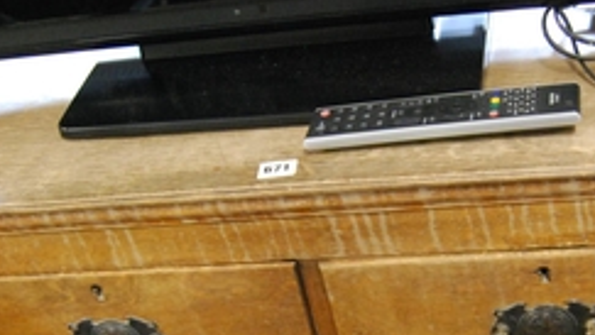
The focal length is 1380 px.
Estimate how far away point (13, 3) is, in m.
1.230
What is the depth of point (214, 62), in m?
1.255
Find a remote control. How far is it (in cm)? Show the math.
Position in the image: (444, 116)
Endpoints: (309, 130), (579, 103)
Size in the image = sqrt((579 - 309)**2 + (130 - 103)**2) = 271 px
Actual size ~ 21.8 cm
Depth = focal length * actual size / size in the image = 1380 * 21.8 / 271 = 111.0 cm
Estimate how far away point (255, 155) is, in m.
1.142
